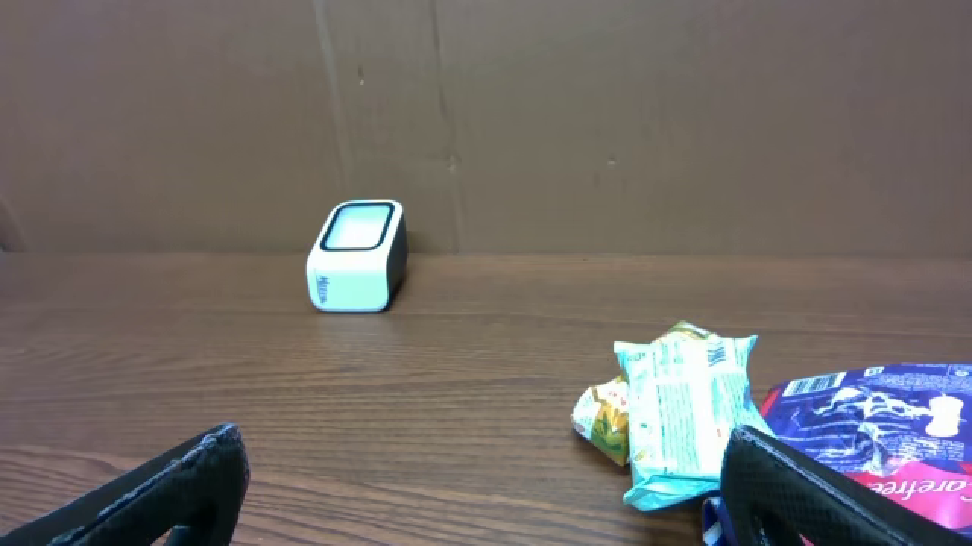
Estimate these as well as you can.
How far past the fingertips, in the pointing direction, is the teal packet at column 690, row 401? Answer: About 14.2cm along the axis.
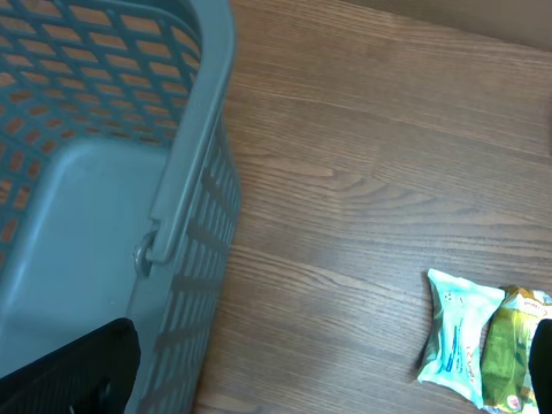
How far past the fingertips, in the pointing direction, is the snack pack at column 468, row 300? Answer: About 25.8cm along the axis.
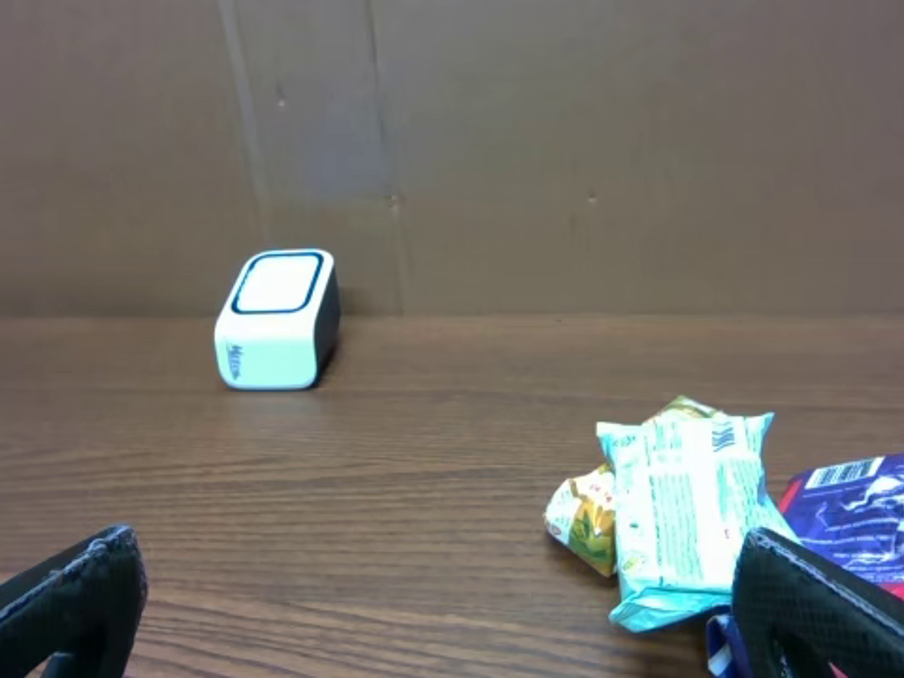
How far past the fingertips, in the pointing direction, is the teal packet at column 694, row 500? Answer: About 14.0cm along the axis.
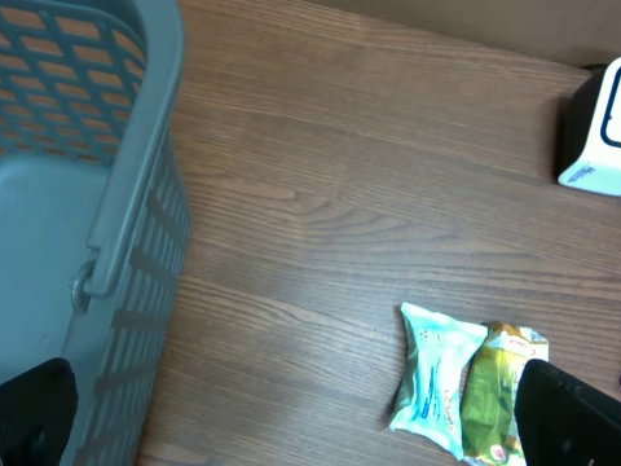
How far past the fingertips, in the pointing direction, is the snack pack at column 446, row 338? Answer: About 25.8cm along the axis.
